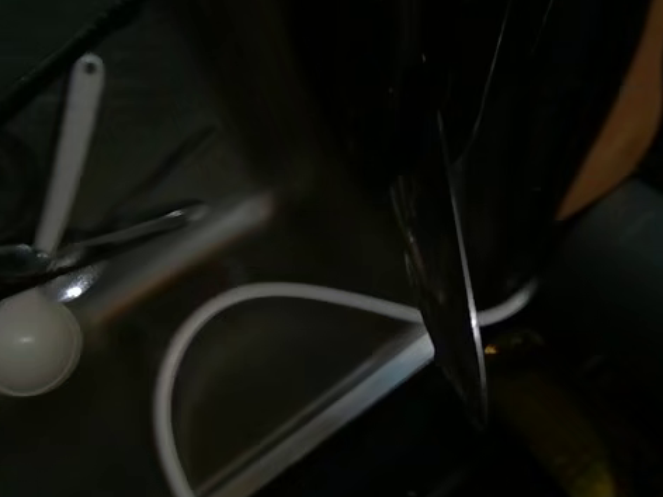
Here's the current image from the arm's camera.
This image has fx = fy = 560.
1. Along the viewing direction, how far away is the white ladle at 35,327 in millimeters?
It's 440 millimeters away.
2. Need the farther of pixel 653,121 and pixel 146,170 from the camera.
pixel 146,170
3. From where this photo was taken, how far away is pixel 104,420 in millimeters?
It's 443 millimeters away.
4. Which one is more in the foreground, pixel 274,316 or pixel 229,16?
Pixel 229,16 is closer.
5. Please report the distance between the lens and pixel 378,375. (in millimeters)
Approximately 428 millimeters.
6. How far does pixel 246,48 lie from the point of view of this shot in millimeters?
Maybe 404 millimeters.
